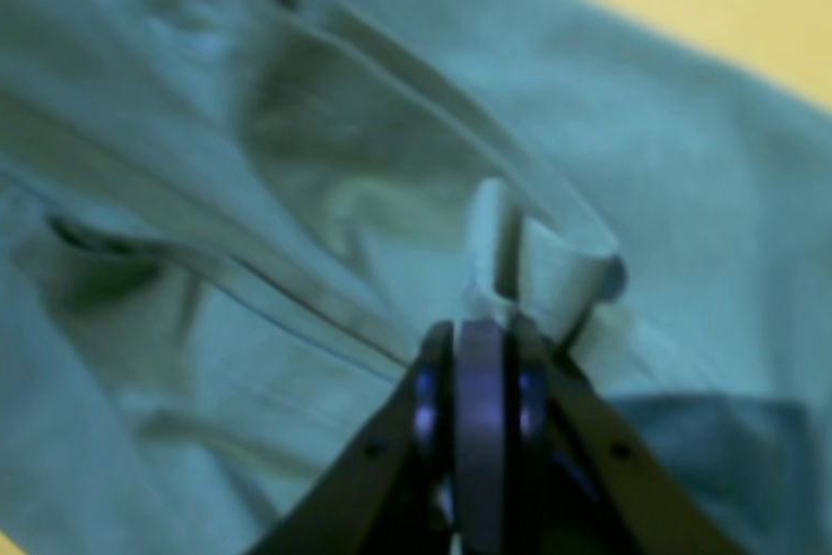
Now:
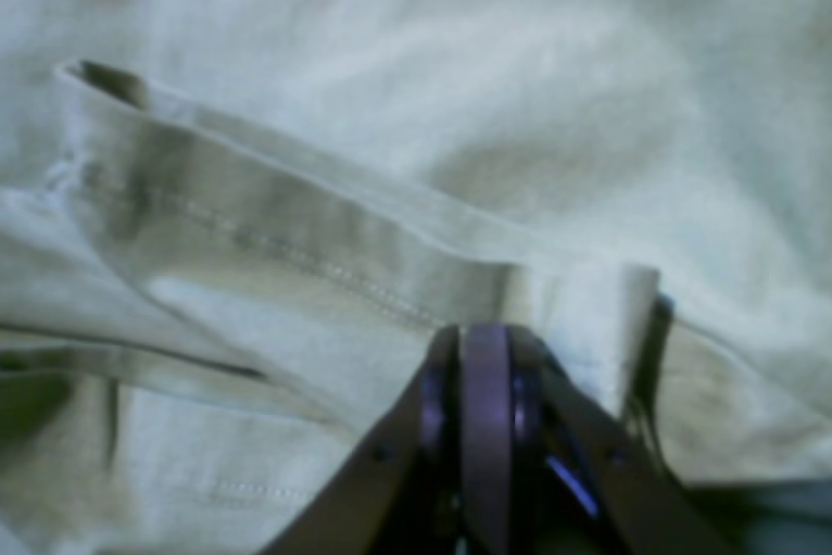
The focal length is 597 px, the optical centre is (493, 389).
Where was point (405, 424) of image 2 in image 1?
on the gripper
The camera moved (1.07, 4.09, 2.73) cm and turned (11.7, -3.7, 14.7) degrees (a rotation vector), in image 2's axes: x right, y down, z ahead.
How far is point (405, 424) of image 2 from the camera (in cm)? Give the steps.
Match in image 1: it moves with the camera, so can't triangulate
Estimated depth ≈ 8.9 cm
